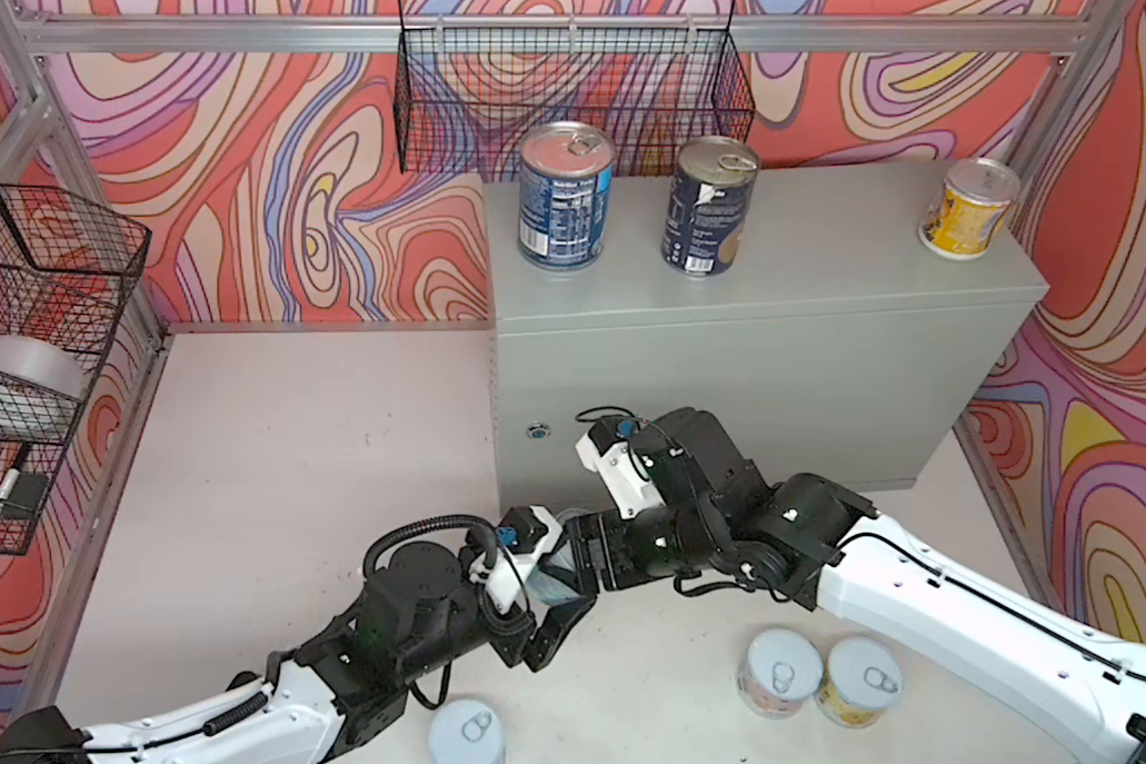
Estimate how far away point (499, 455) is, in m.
0.974
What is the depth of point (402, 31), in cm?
89.8
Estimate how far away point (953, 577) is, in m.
0.500
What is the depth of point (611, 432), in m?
0.714
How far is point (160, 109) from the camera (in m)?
1.012
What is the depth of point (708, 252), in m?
0.774
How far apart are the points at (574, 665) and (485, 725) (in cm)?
14.2
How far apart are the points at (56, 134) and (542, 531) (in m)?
0.772
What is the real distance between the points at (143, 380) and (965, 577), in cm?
111.0
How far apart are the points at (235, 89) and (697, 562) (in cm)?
78.9
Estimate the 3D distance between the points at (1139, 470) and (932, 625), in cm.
55.3
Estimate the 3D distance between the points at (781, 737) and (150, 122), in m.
1.031
